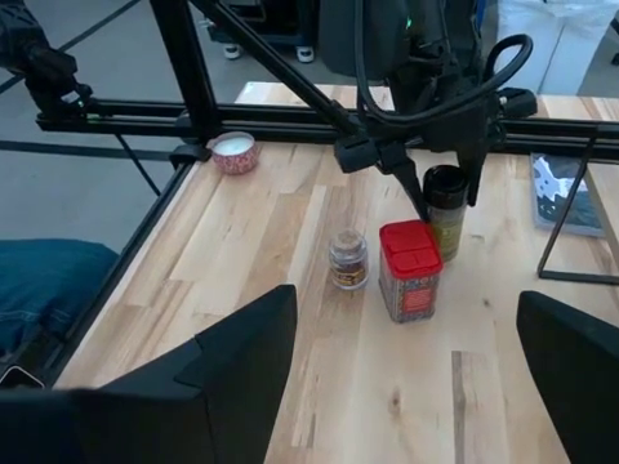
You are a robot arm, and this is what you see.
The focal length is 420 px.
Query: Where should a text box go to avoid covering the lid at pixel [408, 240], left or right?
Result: Left.
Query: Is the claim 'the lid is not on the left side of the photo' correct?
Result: Yes.
